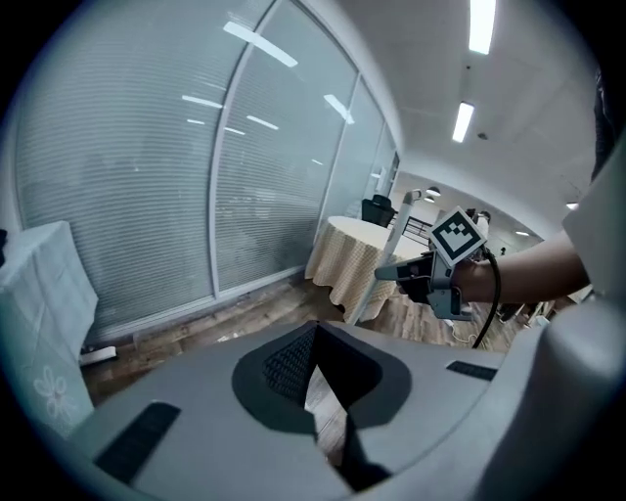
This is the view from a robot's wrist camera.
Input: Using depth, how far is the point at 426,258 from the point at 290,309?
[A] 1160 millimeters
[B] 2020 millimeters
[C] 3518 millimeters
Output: [A]
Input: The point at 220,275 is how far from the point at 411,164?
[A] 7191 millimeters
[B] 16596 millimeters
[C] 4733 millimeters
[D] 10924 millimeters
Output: [C]
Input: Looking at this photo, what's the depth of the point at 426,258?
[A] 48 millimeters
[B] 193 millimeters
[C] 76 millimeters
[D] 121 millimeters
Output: [B]
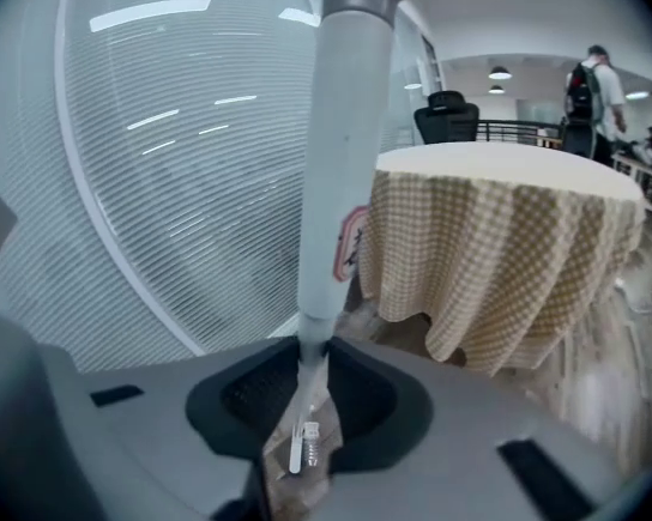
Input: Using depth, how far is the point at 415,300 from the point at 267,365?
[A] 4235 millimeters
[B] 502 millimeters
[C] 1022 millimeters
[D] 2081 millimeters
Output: [B]
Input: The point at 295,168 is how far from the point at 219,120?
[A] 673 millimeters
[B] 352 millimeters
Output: [B]
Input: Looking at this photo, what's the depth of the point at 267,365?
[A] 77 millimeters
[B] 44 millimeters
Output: [A]
